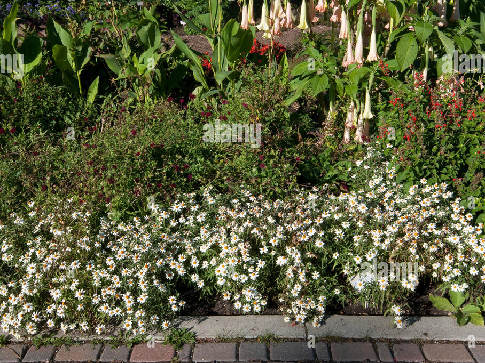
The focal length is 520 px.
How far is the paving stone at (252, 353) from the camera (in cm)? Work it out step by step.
Opposite edges: (238, 352), (266, 352)
True span ≈ 15.1 cm
Apparent span = 266 − 238 = 28 px
Depth = focal length × true span / apparent span = 520 × 15.1 / 28 = 280.4 cm
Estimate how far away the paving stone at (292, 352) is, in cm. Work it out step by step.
Opposite edges: (269, 351), (314, 351)
True span ≈ 23.8 cm
Apparent span = 314 − 269 = 45 px
Depth = focal length × true span / apparent span = 520 × 23.8 / 45 = 275.0 cm
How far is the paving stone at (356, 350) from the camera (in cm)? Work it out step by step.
Opposite edges: (331, 352), (375, 352)
True span ≈ 23.7 cm
Apparent span = 375 − 331 = 44 px
Depth = focal length × true span / apparent span = 520 × 23.7 / 44 = 280.1 cm
